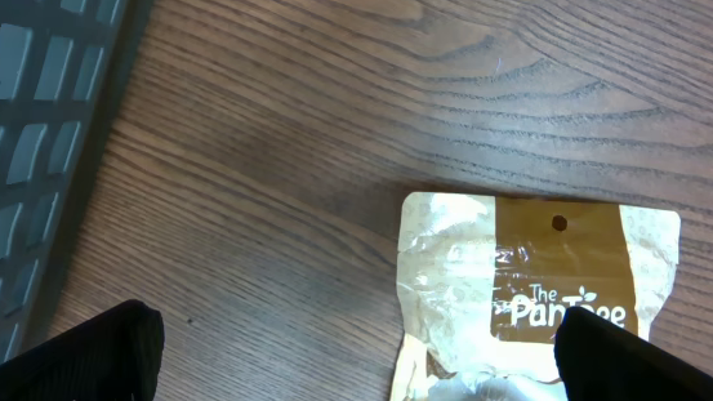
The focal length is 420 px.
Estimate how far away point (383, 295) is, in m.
0.241
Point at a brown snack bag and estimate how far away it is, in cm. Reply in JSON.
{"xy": [508, 259], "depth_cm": 18.8}
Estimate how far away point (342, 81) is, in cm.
22.9
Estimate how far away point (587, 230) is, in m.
0.199
